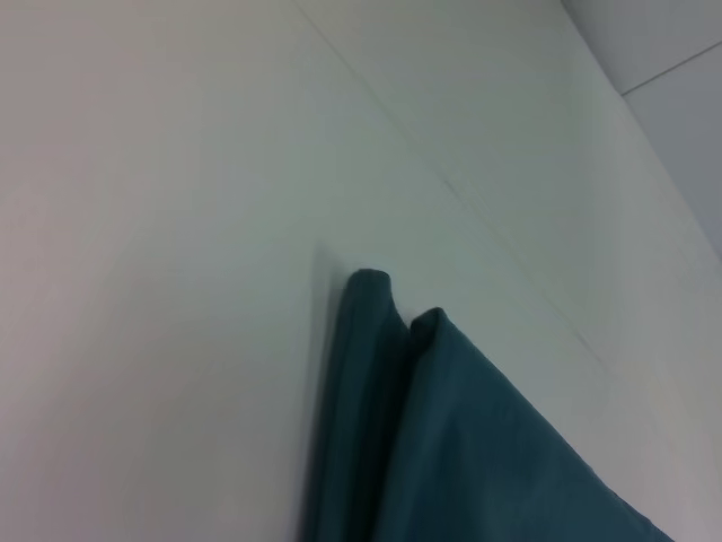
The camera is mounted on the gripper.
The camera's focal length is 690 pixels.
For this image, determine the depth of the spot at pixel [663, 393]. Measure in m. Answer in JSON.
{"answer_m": 0.537}

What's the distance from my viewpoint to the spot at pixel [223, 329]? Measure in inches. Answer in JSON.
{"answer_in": 7.8}

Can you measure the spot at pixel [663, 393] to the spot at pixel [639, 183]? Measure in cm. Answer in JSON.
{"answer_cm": 34.5}

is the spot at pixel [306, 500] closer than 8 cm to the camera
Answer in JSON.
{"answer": false}

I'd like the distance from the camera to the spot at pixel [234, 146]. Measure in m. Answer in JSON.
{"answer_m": 0.233}

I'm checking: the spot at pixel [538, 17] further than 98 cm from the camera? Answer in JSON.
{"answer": false}

